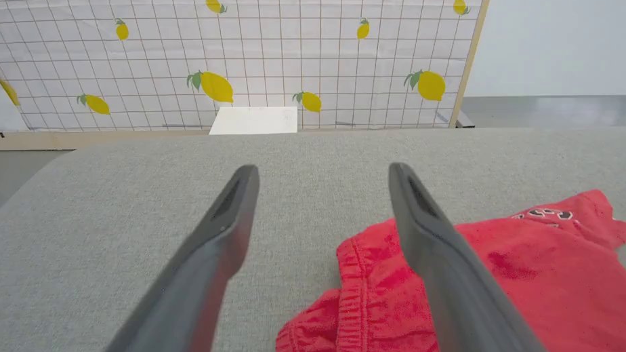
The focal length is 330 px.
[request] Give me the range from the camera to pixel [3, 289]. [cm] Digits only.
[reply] 25.5
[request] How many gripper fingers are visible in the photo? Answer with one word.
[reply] Two
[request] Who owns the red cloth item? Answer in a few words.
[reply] Can't tell from the photo.
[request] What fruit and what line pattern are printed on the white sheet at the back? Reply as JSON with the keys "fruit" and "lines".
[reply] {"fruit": "lemon", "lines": "grid"}
